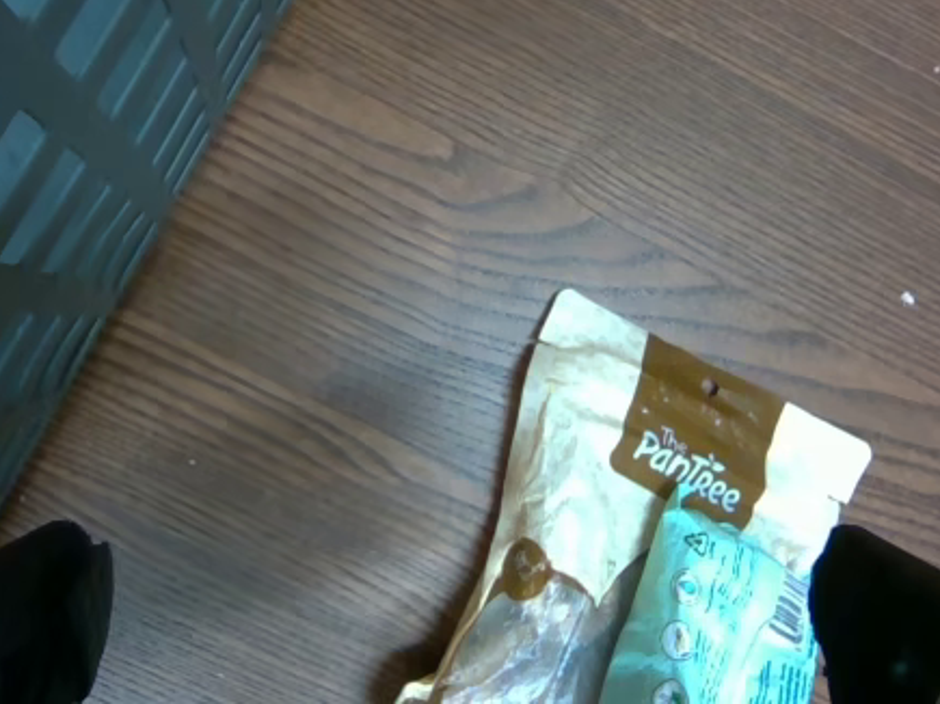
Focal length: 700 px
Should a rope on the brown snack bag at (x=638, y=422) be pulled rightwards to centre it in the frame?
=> No
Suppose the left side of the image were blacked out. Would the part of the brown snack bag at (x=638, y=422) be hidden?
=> No
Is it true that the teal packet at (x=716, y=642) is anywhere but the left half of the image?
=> Yes
